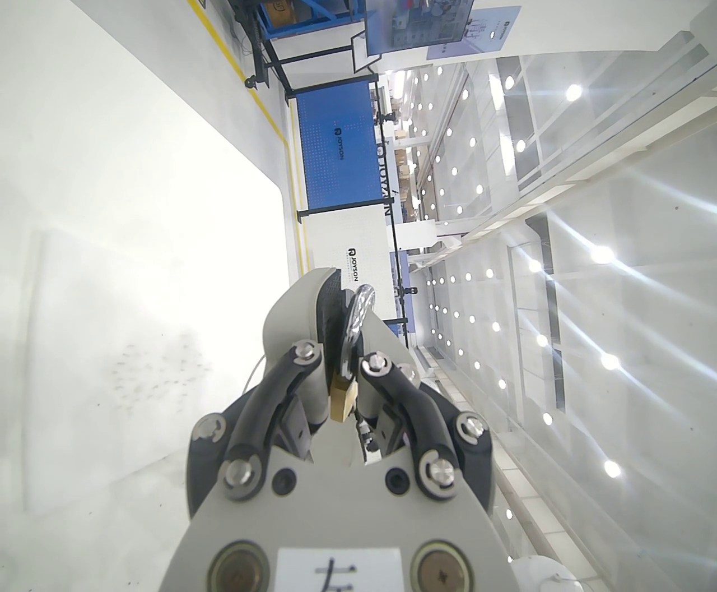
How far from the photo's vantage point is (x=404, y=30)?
6.328 ft

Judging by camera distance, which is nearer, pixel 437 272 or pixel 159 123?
pixel 159 123

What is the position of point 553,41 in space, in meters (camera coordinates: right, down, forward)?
(2.160, -2.681, 2.521)

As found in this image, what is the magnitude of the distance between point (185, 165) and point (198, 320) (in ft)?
0.67

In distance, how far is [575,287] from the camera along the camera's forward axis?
4283mm

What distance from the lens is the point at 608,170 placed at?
3643 mm

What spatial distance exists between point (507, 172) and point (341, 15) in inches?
169.28

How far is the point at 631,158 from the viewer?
3.36 metres

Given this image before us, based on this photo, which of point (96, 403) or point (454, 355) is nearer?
point (96, 403)

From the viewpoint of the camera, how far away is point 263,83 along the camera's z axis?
236.3 cm

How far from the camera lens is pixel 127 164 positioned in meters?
0.25

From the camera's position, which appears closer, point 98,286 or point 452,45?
point 98,286

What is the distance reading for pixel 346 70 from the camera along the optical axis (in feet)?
9.38

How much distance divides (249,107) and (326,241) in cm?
153.3

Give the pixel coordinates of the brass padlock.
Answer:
(342,401)

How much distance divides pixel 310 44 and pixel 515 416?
7.22 metres

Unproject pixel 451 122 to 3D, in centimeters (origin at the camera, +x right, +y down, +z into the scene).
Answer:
(244.6, -414.5, 622.6)

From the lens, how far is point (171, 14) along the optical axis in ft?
3.88
